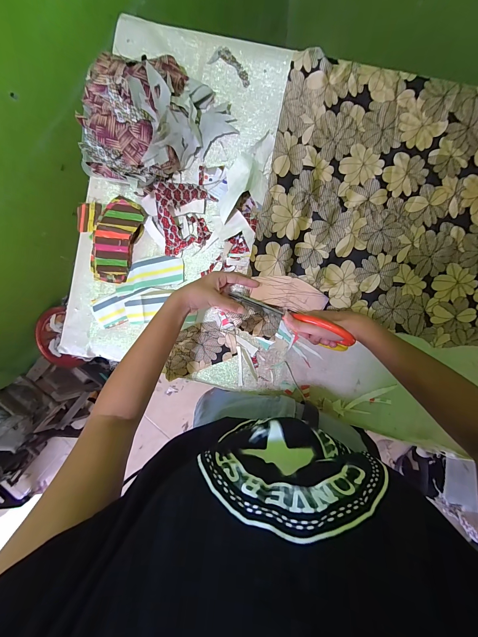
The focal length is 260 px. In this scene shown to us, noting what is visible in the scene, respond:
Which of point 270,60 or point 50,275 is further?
point 50,275

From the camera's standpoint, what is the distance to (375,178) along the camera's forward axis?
1.446 ft

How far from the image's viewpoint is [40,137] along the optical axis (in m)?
0.608

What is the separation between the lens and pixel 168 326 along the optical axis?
38.9cm

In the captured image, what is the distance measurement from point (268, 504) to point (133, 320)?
1.308 ft

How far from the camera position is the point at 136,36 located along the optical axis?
1.451 feet

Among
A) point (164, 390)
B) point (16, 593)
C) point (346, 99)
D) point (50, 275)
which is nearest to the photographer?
point (16, 593)

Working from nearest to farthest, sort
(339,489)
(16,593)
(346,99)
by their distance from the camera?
1. (16,593)
2. (339,489)
3. (346,99)

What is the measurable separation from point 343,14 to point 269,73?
81.3cm

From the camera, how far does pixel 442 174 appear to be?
429 mm

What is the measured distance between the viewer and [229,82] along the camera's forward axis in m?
0.447

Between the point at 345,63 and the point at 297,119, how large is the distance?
0.112 meters

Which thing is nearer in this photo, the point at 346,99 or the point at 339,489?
the point at 339,489

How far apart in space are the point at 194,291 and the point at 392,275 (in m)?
0.339

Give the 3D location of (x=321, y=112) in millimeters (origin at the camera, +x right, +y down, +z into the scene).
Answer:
(138, -344, 436)

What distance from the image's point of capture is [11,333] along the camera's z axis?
102.1 centimetres

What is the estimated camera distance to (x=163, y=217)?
0.461m

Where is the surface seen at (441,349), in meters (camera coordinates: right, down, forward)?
(0.358, 0.055, 0.461)

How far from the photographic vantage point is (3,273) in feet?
2.686

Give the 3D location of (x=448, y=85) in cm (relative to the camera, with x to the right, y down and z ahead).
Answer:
(33.3, -37.0, 41.5)

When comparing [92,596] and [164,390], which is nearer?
[92,596]

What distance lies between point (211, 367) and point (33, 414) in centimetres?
84.3

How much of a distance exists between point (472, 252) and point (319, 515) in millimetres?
485
